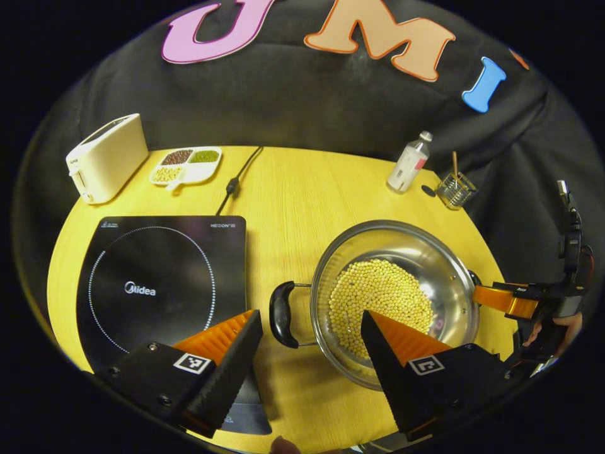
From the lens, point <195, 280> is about 18.7 centimetres away.
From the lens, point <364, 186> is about 44.7 centimetres away.
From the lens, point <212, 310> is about 17.1 centimetres away.
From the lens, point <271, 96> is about 36.0 centimetres away.
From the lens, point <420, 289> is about 26.7 centimetres away.
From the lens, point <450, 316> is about 21.3 centimetres away.
